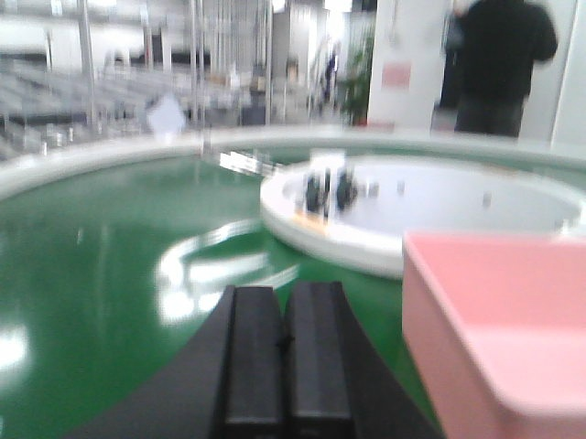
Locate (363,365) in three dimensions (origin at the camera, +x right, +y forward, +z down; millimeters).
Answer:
(16, 89, 33)

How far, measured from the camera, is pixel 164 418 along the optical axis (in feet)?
0.233

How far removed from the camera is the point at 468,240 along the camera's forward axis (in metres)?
0.454

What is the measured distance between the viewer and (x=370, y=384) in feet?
0.275

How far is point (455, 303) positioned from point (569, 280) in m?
0.116

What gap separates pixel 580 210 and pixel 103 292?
78.9 centimetres

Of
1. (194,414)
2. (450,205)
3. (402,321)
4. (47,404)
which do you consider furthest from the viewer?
(450,205)

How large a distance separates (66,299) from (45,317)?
0.039 meters

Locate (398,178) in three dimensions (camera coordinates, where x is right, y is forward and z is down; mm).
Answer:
(290, 1130, -53)

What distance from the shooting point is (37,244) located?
2.125 feet

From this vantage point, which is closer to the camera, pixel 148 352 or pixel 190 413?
pixel 190 413

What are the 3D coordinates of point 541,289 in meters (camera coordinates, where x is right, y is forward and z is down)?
(0.264, 0.463, 0.091)

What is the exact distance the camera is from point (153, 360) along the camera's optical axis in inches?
16.23

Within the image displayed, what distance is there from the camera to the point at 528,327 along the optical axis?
1.549 feet

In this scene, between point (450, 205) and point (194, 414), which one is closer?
point (194, 414)

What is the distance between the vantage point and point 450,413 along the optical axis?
1.086 ft

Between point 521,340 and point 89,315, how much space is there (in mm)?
447

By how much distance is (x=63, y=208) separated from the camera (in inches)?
31.83

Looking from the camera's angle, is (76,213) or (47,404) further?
(76,213)

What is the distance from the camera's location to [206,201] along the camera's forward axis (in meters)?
0.884

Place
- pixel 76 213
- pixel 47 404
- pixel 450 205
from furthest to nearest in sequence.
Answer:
pixel 450 205 > pixel 76 213 > pixel 47 404

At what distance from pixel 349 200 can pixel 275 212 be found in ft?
1.317

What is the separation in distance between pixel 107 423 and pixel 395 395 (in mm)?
48
